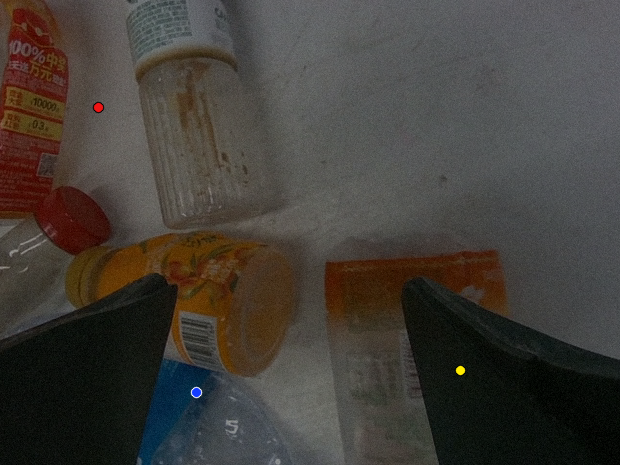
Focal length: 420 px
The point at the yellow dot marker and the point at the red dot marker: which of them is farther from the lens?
The point at the red dot marker

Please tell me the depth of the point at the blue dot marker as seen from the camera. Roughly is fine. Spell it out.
Two hundred twenty-one millimetres

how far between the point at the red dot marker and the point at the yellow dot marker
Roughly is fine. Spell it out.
Two hundred fifty-eight millimetres

